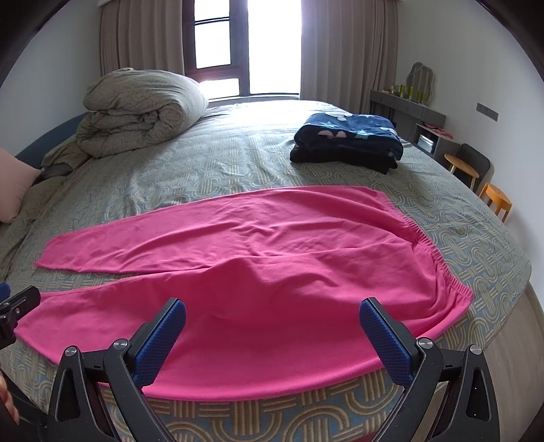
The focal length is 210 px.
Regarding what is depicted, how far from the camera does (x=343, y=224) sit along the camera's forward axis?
1.074ft

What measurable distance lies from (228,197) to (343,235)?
0.226 m

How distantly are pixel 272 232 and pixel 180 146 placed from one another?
595 mm

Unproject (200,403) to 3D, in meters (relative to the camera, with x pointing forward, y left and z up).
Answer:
(0.149, 0.071, -0.160)

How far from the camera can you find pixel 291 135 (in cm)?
67.8

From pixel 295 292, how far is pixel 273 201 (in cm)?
21.0

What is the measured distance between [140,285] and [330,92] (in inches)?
103.83

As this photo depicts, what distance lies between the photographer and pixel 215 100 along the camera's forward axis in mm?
1980

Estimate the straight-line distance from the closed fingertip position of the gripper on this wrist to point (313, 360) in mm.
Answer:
106

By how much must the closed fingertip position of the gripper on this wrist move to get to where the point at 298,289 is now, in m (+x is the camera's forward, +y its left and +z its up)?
(0.086, -0.025, -0.017)

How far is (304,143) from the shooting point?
0.482 m

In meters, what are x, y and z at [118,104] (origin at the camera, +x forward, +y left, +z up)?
(0.590, 0.685, 0.599)

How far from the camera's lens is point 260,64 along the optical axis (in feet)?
5.888

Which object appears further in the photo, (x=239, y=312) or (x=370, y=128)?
(x=370, y=128)

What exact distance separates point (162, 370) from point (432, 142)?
7.485 feet

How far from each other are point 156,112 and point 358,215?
87.2 centimetres

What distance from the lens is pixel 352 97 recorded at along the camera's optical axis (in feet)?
6.700

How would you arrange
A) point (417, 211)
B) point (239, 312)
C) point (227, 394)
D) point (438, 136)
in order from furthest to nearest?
1. point (438, 136)
2. point (417, 211)
3. point (239, 312)
4. point (227, 394)

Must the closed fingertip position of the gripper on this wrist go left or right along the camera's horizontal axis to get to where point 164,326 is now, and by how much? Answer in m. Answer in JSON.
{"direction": "left", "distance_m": 0.054}

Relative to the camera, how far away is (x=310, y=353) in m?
0.187

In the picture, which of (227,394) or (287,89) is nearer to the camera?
(227,394)

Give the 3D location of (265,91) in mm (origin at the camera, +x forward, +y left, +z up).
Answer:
(2076, 100, 1775)

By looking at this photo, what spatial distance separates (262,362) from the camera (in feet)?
0.597

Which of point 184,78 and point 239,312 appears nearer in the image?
point 239,312

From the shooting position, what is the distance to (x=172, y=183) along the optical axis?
47.0cm

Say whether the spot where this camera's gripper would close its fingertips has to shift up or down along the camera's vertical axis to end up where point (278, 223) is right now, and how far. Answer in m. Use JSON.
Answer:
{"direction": "up", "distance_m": 0.063}

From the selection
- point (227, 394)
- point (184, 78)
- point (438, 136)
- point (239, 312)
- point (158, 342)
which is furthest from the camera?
point (438, 136)
